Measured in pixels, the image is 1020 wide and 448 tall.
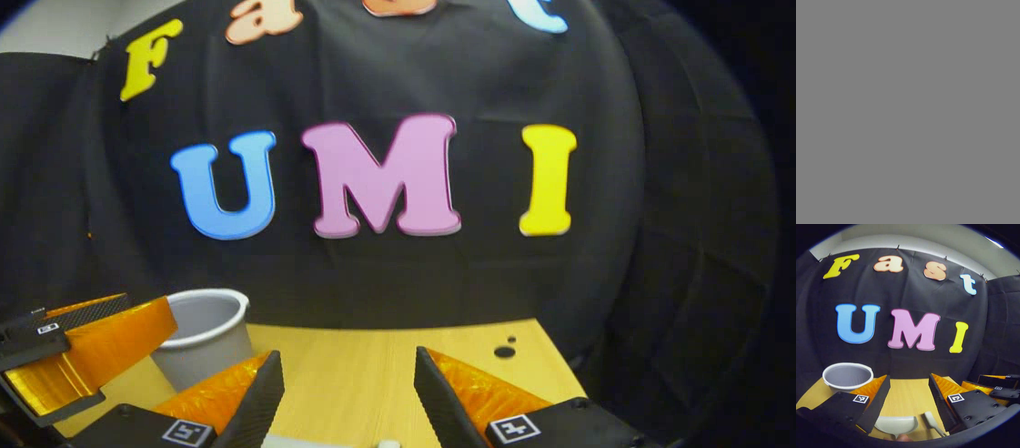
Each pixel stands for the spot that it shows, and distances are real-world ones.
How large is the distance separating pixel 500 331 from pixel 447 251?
1.001 ft

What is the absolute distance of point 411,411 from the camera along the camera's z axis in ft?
1.463

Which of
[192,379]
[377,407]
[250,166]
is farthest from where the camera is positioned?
[250,166]

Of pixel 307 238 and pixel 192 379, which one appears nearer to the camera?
pixel 192 379

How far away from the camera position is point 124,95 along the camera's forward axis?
1.604ft

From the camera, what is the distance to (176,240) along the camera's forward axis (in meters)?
0.651

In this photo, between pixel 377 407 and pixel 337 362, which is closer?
pixel 377 407

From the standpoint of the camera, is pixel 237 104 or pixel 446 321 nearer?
pixel 237 104

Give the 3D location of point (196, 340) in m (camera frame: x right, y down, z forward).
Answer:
(-0.270, 0.182, 0.296)

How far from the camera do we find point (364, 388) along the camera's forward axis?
51.5cm

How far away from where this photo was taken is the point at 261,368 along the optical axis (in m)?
0.107

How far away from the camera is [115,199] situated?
570 millimetres

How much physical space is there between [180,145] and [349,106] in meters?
0.457

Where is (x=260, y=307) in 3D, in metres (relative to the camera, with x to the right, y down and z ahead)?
(-0.387, 0.272, 0.732)

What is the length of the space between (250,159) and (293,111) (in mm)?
163

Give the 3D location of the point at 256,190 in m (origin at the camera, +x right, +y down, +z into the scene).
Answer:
(-0.329, -0.094, 0.623)

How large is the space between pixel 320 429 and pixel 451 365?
18.06 inches

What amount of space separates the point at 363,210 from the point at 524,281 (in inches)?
18.66

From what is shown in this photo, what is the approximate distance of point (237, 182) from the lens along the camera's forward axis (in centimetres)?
61.3

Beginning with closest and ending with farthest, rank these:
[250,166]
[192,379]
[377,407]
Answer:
1. [192,379]
2. [377,407]
3. [250,166]

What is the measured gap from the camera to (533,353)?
591mm

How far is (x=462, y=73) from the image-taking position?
1.829 feet

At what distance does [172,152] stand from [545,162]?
0.945 metres
